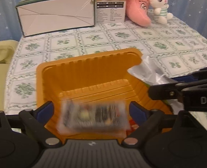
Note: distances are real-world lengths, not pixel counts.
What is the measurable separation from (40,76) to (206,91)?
0.230 m

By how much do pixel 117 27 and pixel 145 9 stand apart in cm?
17.1

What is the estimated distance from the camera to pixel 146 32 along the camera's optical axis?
465 millimetres

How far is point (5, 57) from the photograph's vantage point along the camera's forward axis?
2.500 feet

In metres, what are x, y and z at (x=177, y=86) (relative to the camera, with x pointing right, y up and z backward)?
(0.076, -0.004, -0.123)

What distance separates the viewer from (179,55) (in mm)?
382

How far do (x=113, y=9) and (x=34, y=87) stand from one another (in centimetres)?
39.9

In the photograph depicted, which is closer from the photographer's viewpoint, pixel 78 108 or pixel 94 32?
pixel 78 108

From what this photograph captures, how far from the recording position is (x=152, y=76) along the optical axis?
171 mm

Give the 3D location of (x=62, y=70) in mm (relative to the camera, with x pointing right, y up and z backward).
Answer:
(-78, 25, -245)

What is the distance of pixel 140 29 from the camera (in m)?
0.475

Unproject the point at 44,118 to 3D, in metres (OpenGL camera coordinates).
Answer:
(-0.053, -0.032, -0.111)

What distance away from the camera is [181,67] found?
0.349 meters

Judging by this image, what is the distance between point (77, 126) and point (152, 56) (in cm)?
31.4

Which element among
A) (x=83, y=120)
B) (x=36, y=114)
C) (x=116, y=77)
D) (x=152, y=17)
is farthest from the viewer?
(x=152, y=17)

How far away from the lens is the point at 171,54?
0.382m

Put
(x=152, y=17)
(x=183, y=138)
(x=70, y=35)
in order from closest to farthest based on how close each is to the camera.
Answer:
1. (x=183, y=138)
2. (x=70, y=35)
3. (x=152, y=17)

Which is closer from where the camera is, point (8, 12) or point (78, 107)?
point (78, 107)

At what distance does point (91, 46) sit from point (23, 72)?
0.676 feet

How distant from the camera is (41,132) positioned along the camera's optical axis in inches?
2.63

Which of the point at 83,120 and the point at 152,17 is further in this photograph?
the point at 152,17

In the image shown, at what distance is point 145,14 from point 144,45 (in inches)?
6.84

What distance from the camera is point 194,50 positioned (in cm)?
41.2
